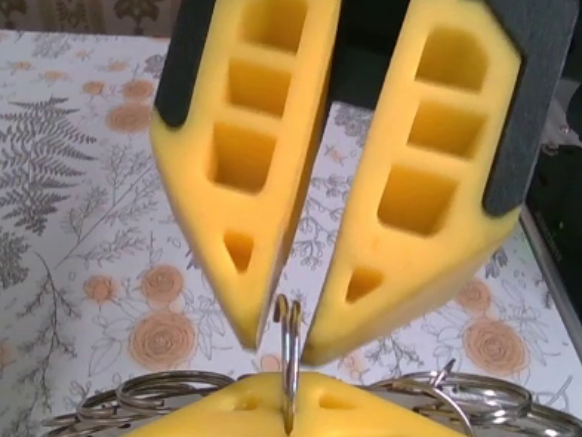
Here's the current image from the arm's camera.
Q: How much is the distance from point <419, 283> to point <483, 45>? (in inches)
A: 1.6 inches
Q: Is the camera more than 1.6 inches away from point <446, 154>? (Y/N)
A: Y
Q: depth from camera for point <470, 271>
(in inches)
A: 3.7 inches
